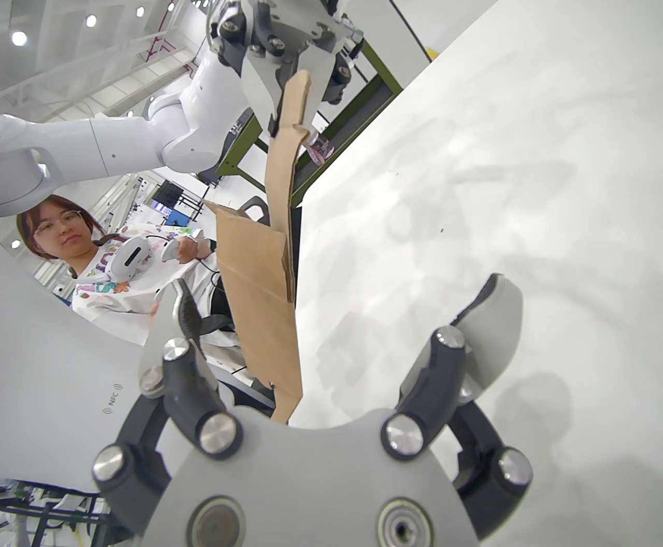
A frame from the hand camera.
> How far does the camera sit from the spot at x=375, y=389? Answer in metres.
approximately 0.256 metres
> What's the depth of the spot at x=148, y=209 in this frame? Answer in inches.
approximately 156.1 inches
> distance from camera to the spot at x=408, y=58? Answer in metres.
approximately 1.132 metres
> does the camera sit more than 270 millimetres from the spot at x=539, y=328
no
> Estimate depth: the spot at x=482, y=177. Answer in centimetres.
approximately 26.5 centimetres
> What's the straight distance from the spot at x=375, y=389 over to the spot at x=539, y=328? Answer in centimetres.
approximately 16.1 centimetres
